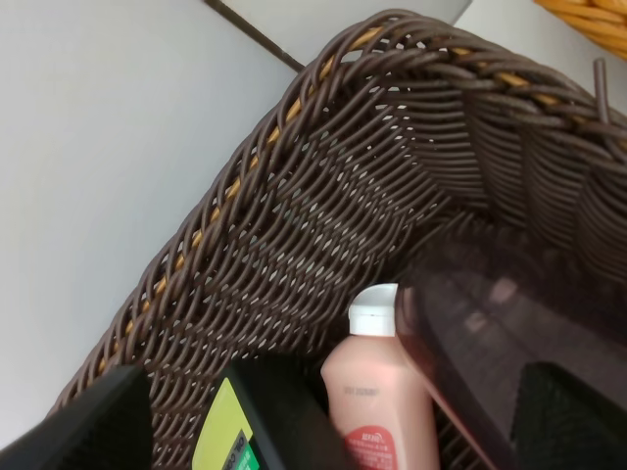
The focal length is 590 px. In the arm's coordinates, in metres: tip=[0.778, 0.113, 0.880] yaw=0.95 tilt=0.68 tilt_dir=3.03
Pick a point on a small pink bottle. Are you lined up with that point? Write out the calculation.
Small pink bottle: pixel (377, 401)
Where the gripper would land if it went straight down: (433, 365)
Gap right in the image ≈ -0.020 m
Gap up in the image ≈ -0.013 m
Image right, in the arm's axes = (cos(yaw), sin(yaw)) = (cos(0.95), sin(0.95)) = (0.582, 0.813)
Image up, in the arm's axes = (-sin(yaw), cos(yaw)) = (-0.813, 0.582)
Move = gap right × image right + gap up × image up = -0.020 × (0.582, 0.813) + (-0.013) × (-0.813, 0.582) = (-0.001, -0.024) m
Target = tip + move = (0.778, 0.113) + (-0.001, -0.024) = (0.777, 0.089) m
Length of the move = √((-0.001)² + (-0.024)²) = 0.024 m
Lined up (within 0.02 m)? 0.024 ≥ 0.02, so no
